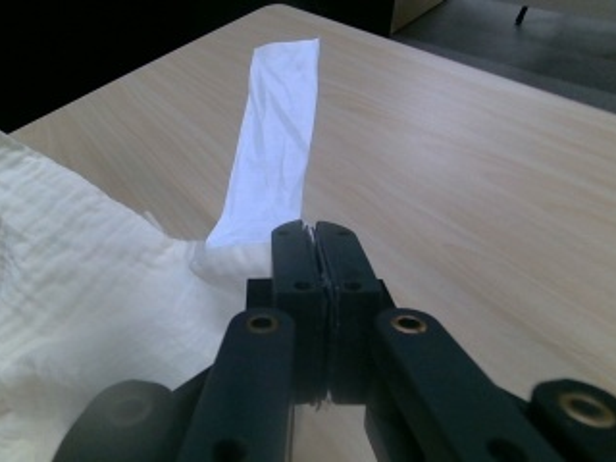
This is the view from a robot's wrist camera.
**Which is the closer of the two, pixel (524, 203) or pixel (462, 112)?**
Pixel (524, 203) is the nearer one.

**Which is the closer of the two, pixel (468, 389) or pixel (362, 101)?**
Pixel (468, 389) is the nearer one.

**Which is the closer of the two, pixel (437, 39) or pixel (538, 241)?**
Pixel (538, 241) is the nearer one.

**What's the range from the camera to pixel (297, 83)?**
Around 15.8 centimetres.

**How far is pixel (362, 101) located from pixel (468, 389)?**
~35.5 centimetres

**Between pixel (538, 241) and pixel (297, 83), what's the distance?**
They're about 18.6 centimetres apart.

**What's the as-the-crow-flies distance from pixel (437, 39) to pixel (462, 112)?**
Estimated: 149.9 centimetres.

